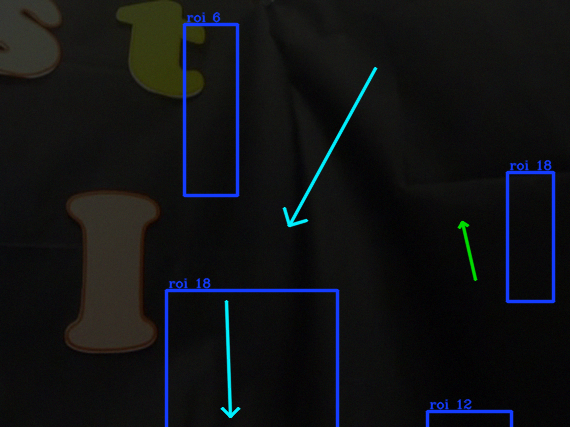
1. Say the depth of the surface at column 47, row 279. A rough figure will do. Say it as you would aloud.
Sixty centimetres.
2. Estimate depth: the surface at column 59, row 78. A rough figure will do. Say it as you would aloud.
Sixty-eight centimetres.
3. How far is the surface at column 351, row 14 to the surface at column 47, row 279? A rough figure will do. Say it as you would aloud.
Eighty-one centimetres.
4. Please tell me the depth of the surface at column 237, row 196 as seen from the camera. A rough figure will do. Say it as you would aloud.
Eighty-three centimetres.
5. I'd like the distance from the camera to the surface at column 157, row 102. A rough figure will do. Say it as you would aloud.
Eighty centimetres.
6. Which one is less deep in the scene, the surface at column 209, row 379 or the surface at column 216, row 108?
The surface at column 209, row 379.
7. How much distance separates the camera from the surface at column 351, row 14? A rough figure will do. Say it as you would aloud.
Eighty-four centimetres.
